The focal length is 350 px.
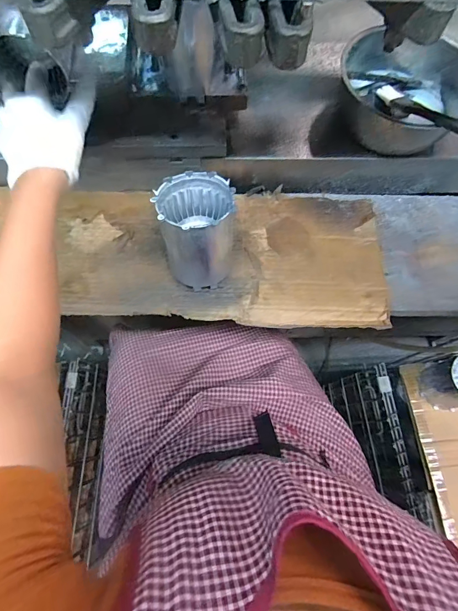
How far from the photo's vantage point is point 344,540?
216mm

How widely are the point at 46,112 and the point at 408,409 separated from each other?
0.779 m

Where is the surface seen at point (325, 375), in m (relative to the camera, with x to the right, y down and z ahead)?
(0.353, 0.255, 1.282)

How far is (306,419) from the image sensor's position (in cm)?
55.0

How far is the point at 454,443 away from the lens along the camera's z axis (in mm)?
689

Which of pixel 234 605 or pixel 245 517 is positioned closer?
pixel 234 605

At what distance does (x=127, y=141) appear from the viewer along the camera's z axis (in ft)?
1.678

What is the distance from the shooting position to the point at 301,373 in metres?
0.611

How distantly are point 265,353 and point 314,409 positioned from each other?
0.450ft

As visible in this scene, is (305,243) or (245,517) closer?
(245,517)

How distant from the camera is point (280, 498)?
9.82 inches

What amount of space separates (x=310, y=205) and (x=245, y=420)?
1.132ft

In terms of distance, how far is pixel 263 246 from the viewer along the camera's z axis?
52.3cm

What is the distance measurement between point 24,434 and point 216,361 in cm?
40.7

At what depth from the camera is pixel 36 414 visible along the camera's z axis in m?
0.282

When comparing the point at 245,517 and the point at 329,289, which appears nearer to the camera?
the point at 245,517

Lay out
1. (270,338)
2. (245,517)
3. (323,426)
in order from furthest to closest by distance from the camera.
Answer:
(270,338) > (323,426) > (245,517)

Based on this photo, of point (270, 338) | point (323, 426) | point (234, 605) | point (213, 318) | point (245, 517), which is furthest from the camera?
point (270, 338)

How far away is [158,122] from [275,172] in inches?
7.57

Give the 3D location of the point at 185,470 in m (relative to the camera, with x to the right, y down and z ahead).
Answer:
(-0.054, 0.205, 0.432)

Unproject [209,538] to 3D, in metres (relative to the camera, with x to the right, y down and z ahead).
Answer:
(-0.014, 0.167, 0.248)

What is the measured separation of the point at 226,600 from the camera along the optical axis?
20.8cm

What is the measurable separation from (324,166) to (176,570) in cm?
54.1
